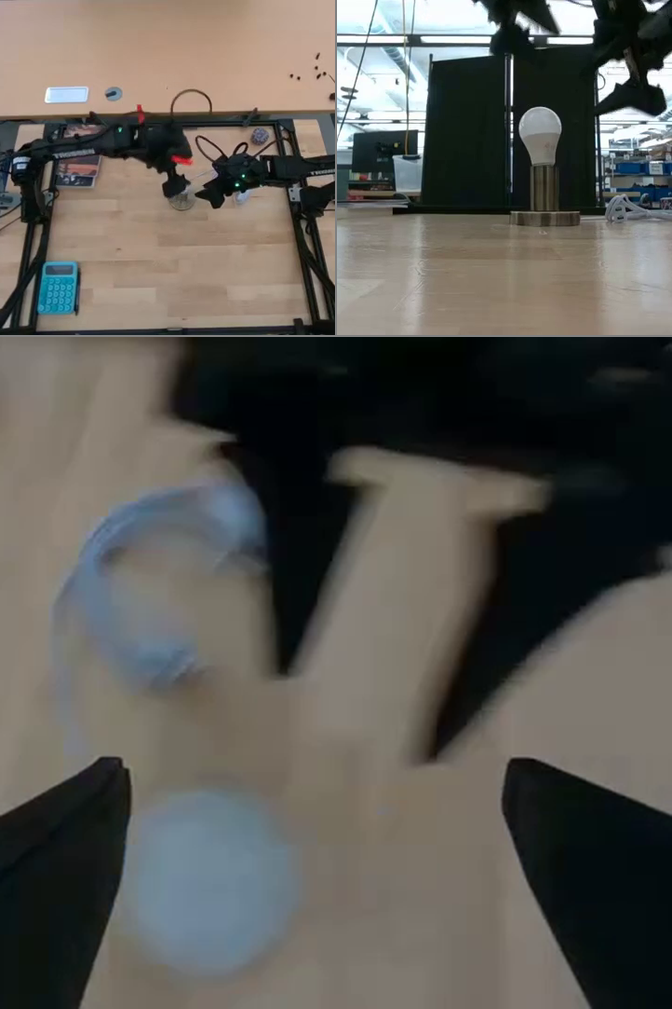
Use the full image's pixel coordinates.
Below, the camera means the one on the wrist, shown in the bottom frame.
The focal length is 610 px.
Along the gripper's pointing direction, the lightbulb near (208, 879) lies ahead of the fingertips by 17.5 centimetres.
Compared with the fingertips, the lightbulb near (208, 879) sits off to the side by 4.0 centimetres to the left.
